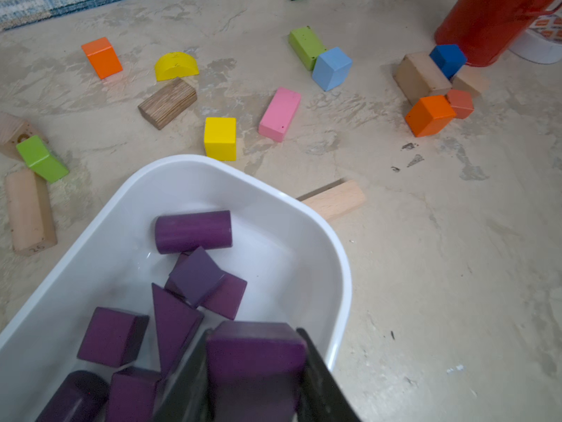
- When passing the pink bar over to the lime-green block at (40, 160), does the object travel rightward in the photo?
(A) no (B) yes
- (A) no
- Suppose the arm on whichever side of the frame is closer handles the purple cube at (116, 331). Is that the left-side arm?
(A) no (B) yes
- (B) yes
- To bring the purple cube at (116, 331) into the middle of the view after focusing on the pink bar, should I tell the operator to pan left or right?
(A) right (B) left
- (B) left
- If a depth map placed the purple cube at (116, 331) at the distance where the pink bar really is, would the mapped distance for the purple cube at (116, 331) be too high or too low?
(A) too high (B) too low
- (A) too high
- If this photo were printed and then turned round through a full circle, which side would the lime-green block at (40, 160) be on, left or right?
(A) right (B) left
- (B) left
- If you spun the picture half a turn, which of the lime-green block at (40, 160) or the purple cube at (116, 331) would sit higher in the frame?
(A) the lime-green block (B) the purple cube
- (B) the purple cube
